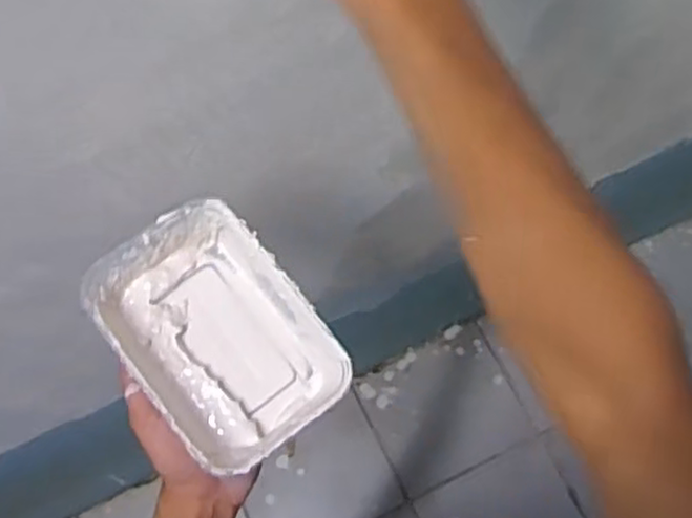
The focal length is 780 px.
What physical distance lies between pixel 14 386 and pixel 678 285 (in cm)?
138.9

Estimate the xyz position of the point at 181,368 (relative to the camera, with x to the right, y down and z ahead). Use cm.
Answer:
(-11.5, 7.7, 54.5)

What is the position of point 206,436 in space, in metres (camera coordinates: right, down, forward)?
(-0.095, 0.121, 0.528)

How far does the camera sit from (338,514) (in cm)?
151.8

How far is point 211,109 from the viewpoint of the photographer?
55.0 cm

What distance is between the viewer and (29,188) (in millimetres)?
567

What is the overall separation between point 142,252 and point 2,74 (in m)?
0.153

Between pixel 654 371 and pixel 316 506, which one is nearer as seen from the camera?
pixel 654 371

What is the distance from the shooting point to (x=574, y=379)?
362mm

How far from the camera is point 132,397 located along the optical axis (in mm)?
522

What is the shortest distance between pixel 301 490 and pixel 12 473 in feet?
1.716

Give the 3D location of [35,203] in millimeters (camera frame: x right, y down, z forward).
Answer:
(-231, -41, 583)

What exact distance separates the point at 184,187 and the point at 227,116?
93 millimetres

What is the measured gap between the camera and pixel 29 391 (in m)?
0.856

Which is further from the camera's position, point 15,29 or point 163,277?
point 163,277

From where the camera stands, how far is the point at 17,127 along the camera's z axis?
492 mm

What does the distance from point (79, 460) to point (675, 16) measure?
117.9 centimetres

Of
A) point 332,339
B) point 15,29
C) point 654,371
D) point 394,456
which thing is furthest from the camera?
point 394,456

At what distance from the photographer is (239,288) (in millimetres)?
574

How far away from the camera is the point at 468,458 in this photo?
4.804 feet

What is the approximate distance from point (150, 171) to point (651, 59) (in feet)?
1.734

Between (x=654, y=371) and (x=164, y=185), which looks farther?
(x=164, y=185)

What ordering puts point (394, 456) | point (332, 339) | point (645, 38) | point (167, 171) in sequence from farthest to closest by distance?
point (394, 456) > point (645, 38) > point (167, 171) > point (332, 339)
